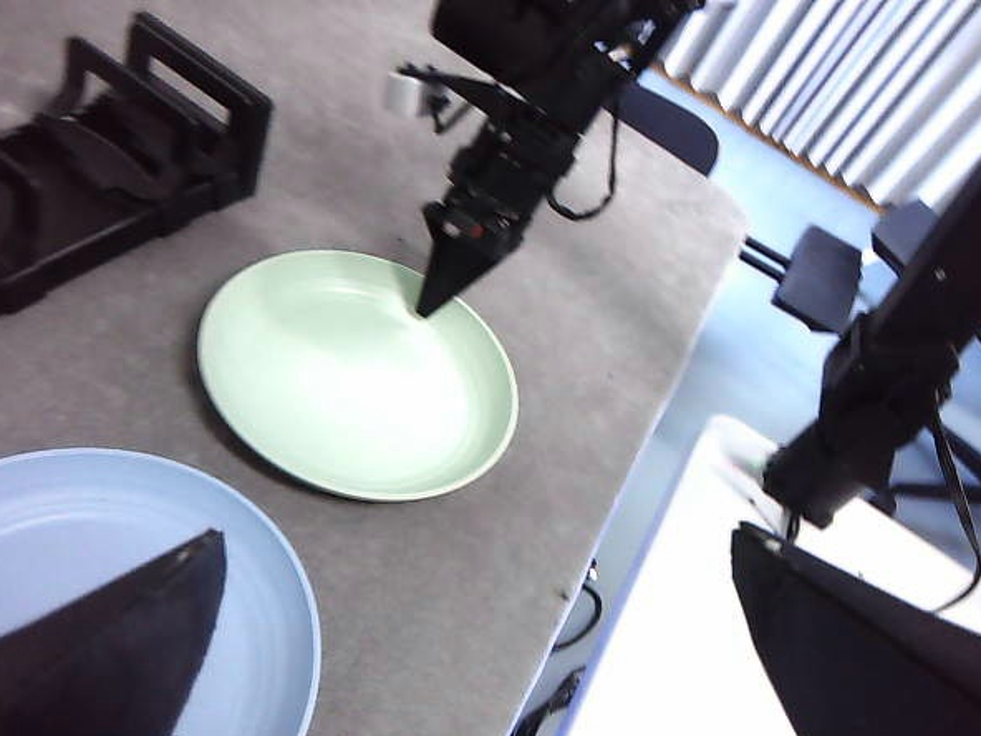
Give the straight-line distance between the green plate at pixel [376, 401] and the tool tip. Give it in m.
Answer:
Looks like 0.358 m.
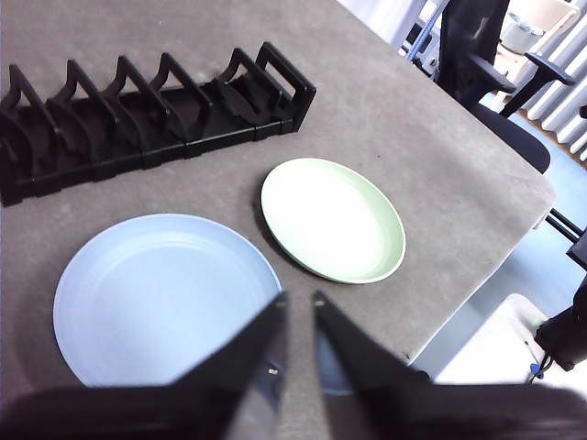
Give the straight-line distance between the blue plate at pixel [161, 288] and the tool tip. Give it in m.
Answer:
Looks like 0.308 m.
